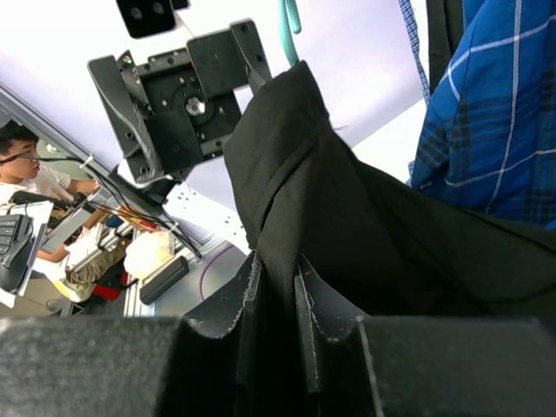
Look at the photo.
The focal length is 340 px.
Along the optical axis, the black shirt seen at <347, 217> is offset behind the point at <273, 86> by 1.3 inches.
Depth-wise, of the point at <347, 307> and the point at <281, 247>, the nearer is the point at <347, 307>.
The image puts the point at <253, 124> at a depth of 6.3 inches.
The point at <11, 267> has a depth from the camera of 23.5 inches.
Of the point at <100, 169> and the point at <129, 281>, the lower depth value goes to the point at <100, 169>.
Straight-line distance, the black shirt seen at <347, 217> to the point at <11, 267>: 26.0 inches.
